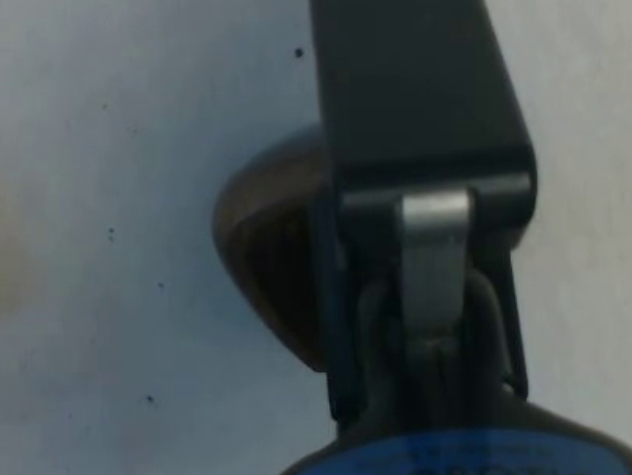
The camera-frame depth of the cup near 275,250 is 27.0 centimeters.
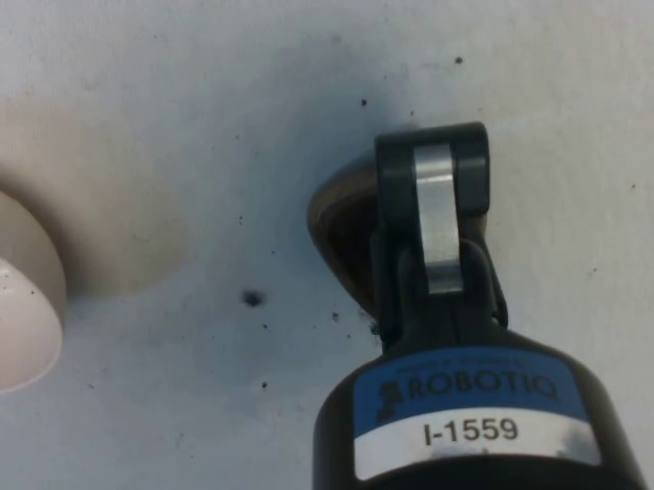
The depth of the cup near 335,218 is 27.7 centimeters.
